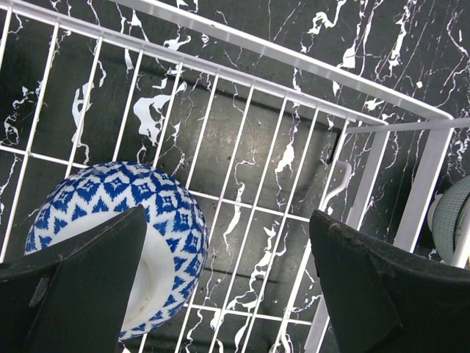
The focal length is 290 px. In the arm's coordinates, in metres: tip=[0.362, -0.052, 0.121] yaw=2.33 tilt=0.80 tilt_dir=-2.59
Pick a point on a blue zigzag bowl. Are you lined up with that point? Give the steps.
Blue zigzag bowl: pixel (101, 190)
Going straight down, the gripper lands at: (203, 189)
Error right in the picture ≈ -0.063 m
Error up in the picture ≈ 0.012 m
Picture right, in the arm's axes = (cos(yaw), sin(yaw)) = (cos(2.33), sin(2.33)) = (-0.688, 0.725)
Picture up, in the arm's axes = (-sin(yaw), cos(yaw)) = (-0.725, -0.688)
Move = error right × picture right + error up × picture up = -0.063 × (-0.688, 0.725) + 0.012 × (-0.725, -0.688) = (0.035, -0.054) m
New position = tip + move = (0.362, -0.052) + (0.035, -0.054) = (0.397, -0.106) m
Distance to move = √(0.035² + (-0.054)²) = 0.064 m
Lined up (within 0.02 m)? 0.064 ≥ 0.02, so no
